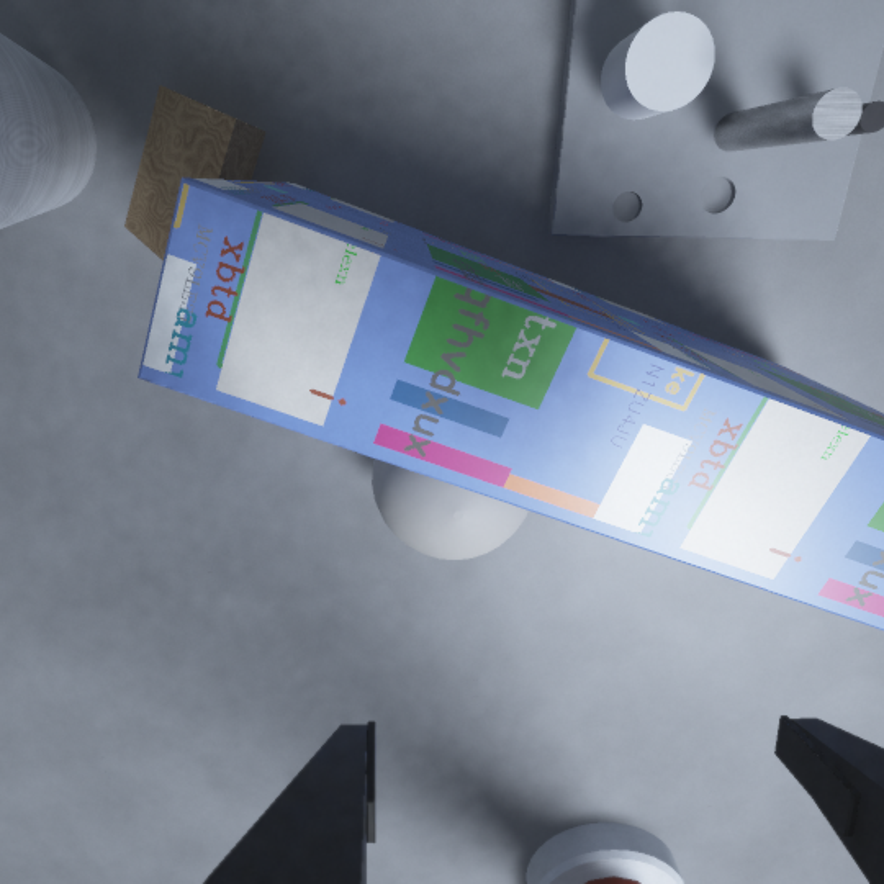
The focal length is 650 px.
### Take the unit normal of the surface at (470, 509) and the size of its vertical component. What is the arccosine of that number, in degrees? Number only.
9

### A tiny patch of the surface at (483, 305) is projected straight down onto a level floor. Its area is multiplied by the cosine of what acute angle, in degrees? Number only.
0

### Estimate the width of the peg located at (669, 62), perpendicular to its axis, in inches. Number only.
1

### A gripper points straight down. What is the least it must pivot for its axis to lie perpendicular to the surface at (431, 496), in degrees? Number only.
22

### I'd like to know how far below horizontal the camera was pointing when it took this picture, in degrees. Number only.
69

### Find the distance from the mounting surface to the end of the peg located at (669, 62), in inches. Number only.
1

